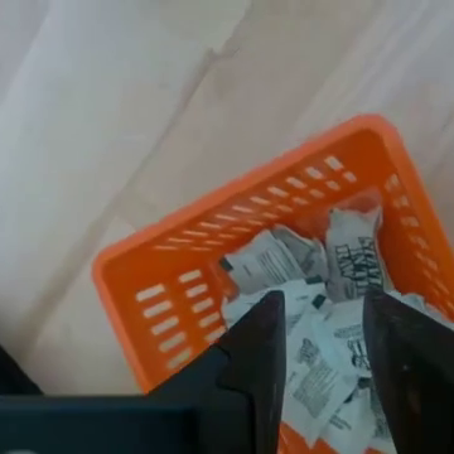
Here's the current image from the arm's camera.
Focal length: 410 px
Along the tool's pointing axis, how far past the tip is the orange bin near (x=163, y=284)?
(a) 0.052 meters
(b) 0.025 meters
a
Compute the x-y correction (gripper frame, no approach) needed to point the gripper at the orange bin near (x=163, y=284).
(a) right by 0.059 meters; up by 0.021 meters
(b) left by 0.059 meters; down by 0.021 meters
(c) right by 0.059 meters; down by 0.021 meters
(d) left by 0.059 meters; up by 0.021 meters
b
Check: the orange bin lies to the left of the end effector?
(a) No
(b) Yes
b
